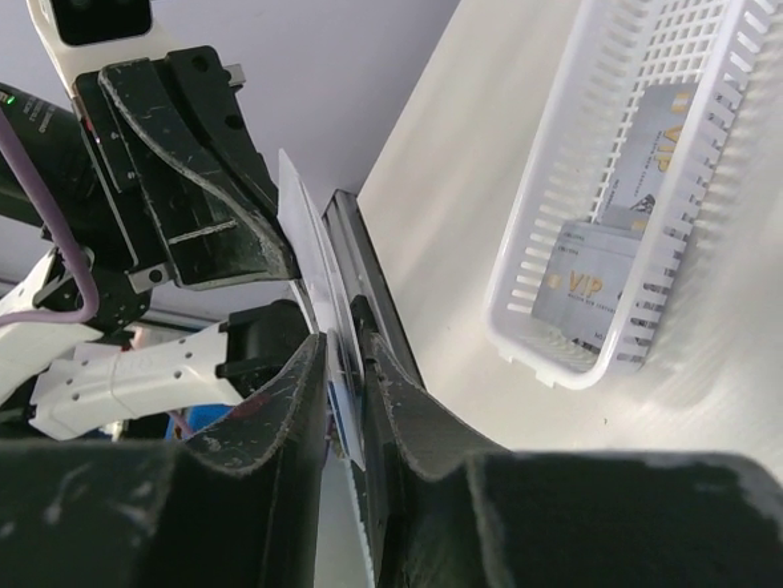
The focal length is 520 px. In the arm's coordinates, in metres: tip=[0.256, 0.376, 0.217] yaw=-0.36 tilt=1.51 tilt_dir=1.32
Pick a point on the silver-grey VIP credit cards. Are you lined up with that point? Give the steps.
Silver-grey VIP credit cards: at (597, 289)
Spot straight below the gripper: (732, 434)
Error right in the image ≈ -0.040 m
Error up in the image ≈ 0.094 m
Image right, in the arm's axes = (cos(yaw), sin(yaw)) = (cos(-0.36), sin(-0.36)) = (0.936, -0.352)
Image up, in the arm's axes = (-sin(yaw), cos(yaw)) = (0.352, 0.936)
Move = error right × image right + error up × image up = -0.040 × (0.936, -0.352) + 0.094 × (0.352, 0.936) = (-0.004, 0.102) m
New position = tip + move = (0.256, 0.376) + (-0.004, 0.102) = (0.252, 0.478) m
Distance to move = √((-0.004)² + 0.102²) = 0.102 m
Lined up (within 0.02 m)? 0.102 ≥ 0.02, so no
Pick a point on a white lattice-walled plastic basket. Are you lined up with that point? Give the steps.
White lattice-walled plastic basket: at (551, 176)
Spot straight below the gripper: (732, 434)
Error right in the image ≈ -0.035 m
Error up in the image ≈ 0.170 m
Image right, in the arm's axes = (cos(yaw), sin(yaw)) = (cos(-0.36), sin(-0.36)) = (0.936, -0.352)
Image up, in the arm's axes = (-sin(yaw), cos(yaw)) = (0.352, 0.936)
Move = error right × image right + error up × image up = -0.035 × (0.936, -0.352) + 0.170 × (0.352, 0.936) = (0.027, 0.171) m
New position = tip + move = (0.256, 0.376) + (0.027, 0.171) = (0.283, 0.547) m
Distance to move = √(0.027² + 0.171²) = 0.173 m
Lined up (within 0.02 m)? 0.173 ≥ 0.02, so no
